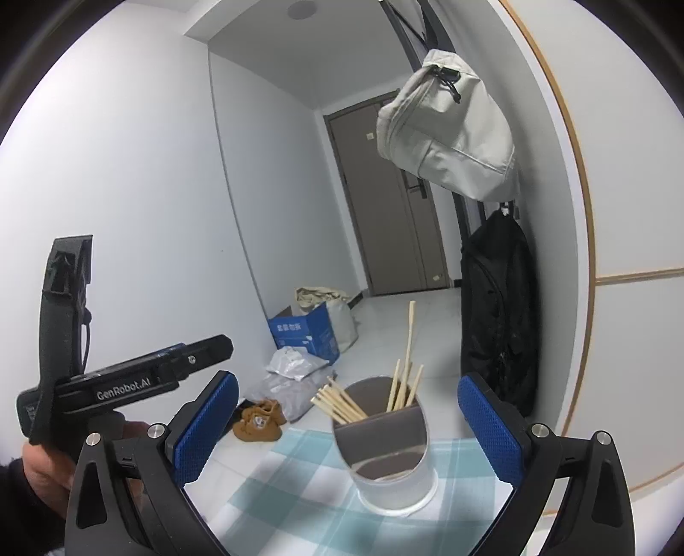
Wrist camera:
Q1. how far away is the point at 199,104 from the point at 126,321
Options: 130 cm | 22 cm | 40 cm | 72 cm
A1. 130 cm

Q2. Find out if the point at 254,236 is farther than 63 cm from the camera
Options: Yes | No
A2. Yes

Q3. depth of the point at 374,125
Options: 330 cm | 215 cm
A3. 215 cm

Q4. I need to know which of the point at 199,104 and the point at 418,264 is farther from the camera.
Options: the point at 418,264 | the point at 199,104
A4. the point at 418,264

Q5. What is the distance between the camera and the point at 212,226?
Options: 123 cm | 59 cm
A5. 123 cm

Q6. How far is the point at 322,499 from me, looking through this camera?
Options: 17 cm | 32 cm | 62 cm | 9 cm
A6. 32 cm

